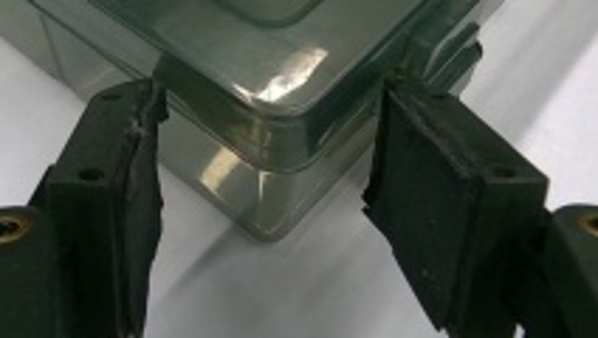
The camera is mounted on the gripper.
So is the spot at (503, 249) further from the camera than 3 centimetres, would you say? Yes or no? yes
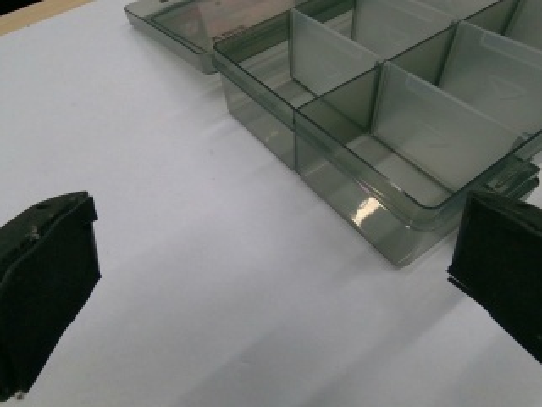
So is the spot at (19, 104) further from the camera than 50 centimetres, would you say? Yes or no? no
